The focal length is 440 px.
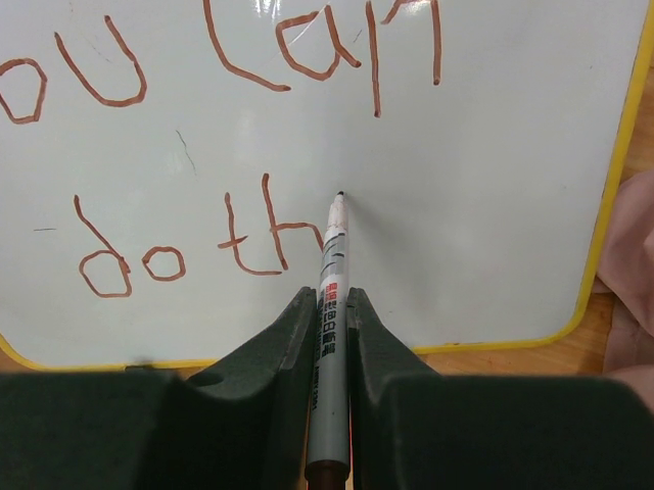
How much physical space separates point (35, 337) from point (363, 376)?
10.58 inches

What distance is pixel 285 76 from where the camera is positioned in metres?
0.18

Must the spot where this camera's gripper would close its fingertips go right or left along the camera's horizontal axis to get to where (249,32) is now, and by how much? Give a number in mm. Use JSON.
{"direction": "left", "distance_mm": 32}

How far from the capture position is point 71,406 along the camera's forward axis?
0.03 meters

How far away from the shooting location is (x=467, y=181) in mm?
194

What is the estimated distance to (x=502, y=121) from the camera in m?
0.18

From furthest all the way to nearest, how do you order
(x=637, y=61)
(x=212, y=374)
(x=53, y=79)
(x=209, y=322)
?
(x=209, y=322)
(x=53, y=79)
(x=637, y=61)
(x=212, y=374)

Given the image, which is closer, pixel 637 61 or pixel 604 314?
pixel 637 61

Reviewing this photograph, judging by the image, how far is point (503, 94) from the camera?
6.75 inches

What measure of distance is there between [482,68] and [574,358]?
0.20m

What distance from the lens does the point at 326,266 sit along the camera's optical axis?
15.5 cm

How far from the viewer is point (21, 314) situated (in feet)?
0.86

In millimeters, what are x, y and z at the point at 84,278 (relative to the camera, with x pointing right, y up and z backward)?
(-131, -18, -244)

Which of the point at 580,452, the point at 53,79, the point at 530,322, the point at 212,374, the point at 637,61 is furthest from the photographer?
the point at 530,322

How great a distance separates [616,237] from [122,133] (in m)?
0.26

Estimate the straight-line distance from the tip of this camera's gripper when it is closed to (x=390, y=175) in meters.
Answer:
0.07

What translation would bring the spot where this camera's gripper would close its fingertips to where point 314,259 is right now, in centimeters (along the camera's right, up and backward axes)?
(-0.9, 1.1, -7.7)

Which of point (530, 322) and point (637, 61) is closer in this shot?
point (637, 61)

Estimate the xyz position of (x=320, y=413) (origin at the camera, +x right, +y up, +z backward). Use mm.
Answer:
(-1, -36, -93)

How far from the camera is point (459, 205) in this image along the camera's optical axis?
0.660 feet

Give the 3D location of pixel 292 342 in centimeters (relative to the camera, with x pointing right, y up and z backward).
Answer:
(-0.7, -2.2, -9.8)

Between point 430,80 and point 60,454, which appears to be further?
point 430,80

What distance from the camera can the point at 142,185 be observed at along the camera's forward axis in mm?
210

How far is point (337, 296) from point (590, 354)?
0.22 metres

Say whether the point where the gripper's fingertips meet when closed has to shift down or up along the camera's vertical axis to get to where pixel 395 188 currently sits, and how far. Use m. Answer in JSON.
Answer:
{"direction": "up", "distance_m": 0.045}

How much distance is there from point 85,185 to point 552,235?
8.79 inches

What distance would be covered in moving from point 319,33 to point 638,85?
4.94 inches
